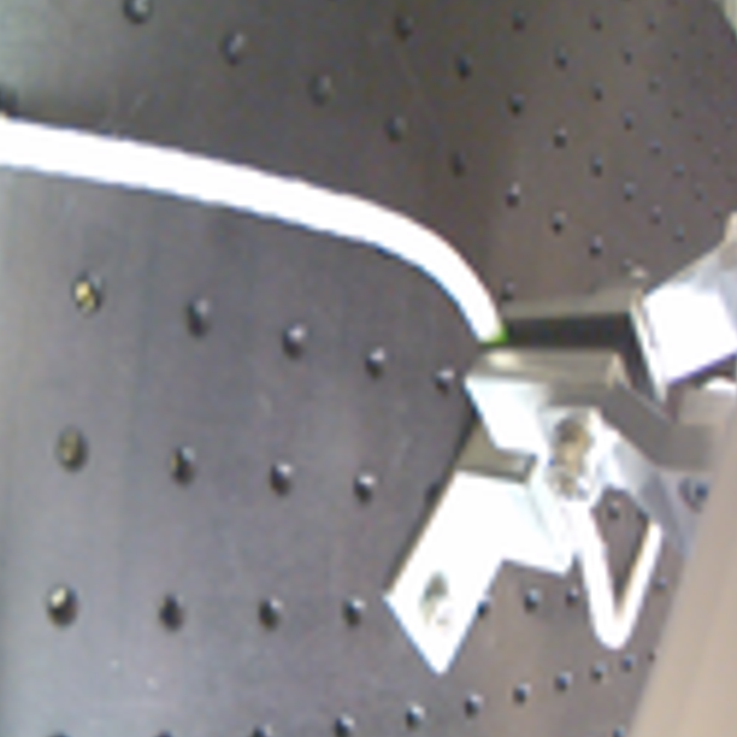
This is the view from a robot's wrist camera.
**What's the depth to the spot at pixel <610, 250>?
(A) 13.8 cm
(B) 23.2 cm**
(B)

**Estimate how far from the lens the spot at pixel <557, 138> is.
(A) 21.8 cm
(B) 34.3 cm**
(A)

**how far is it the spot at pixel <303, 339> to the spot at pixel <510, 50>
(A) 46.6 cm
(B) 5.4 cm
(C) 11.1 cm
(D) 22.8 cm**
(C)

